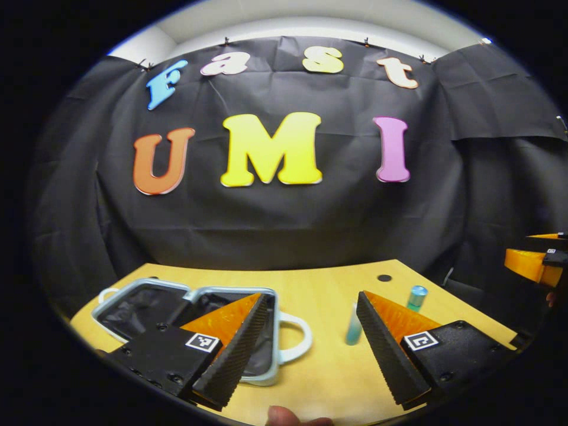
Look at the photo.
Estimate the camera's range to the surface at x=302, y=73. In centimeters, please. around 58.0 cm
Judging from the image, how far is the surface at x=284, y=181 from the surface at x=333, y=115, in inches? around 13.4 in
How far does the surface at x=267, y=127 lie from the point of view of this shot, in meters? around 0.610 m
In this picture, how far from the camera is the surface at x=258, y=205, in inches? around 25.1 in
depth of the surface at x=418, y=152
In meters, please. around 0.596 m
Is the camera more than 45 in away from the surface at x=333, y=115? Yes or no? no
